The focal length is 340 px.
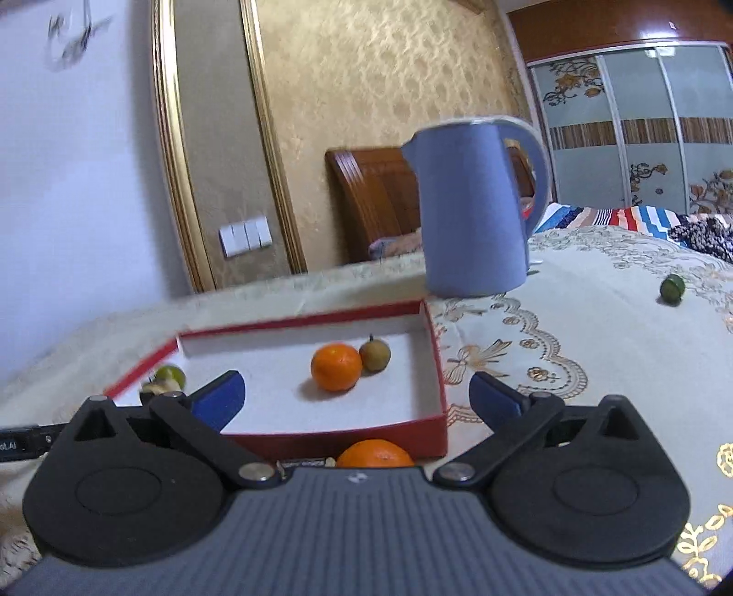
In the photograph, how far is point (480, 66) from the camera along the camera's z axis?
2063 mm

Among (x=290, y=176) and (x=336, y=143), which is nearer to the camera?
(x=290, y=176)

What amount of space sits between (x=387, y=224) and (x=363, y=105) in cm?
60.3

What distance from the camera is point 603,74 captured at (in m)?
2.154

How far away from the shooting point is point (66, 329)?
79.3cm

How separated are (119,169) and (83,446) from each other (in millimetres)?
1188

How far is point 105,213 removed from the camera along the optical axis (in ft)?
2.861

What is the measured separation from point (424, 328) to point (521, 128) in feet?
1.016

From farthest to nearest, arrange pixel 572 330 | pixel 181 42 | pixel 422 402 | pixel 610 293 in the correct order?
pixel 181 42 > pixel 610 293 > pixel 572 330 > pixel 422 402

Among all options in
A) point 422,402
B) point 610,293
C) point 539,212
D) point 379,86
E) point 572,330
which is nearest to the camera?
point 422,402

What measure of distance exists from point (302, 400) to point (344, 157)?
122.1cm

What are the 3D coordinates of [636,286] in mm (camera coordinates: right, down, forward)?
(358, -5, 328)

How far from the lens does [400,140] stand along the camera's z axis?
5.222 ft

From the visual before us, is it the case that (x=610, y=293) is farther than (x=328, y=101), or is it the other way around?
(x=328, y=101)

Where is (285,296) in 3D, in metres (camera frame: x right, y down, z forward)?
(-0.129, 0.011, 0.614)

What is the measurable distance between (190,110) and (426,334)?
1084mm

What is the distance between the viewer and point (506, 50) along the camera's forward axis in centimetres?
228.5

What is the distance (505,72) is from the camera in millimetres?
2285

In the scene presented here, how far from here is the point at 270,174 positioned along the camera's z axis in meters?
1.147

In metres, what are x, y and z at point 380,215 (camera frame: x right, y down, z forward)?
(0.097, -0.303, 1.365)

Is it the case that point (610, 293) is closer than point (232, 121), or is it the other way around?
point (610, 293)

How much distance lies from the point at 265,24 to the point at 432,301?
1.378 m

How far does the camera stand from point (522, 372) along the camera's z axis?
24.6cm
